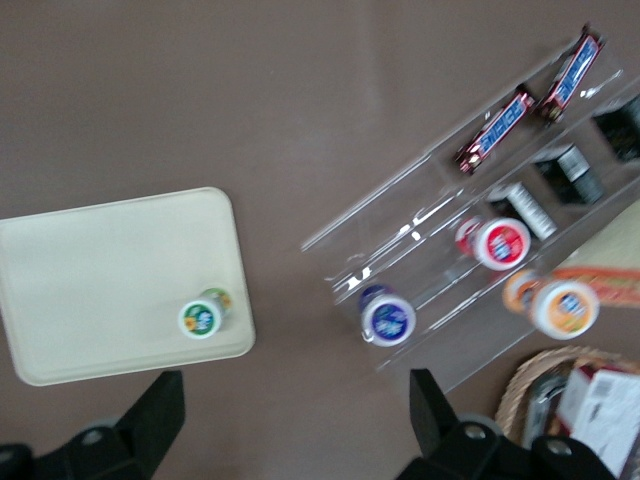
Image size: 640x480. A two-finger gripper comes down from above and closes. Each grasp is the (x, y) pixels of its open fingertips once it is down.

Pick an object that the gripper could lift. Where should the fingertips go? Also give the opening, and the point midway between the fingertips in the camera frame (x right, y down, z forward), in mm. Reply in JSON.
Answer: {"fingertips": [[476, 119], [502, 143]], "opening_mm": 52, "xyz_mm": [240, -158, 558]}

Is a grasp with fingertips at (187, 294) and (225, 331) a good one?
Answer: Yes

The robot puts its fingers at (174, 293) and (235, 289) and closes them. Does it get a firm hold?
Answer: No

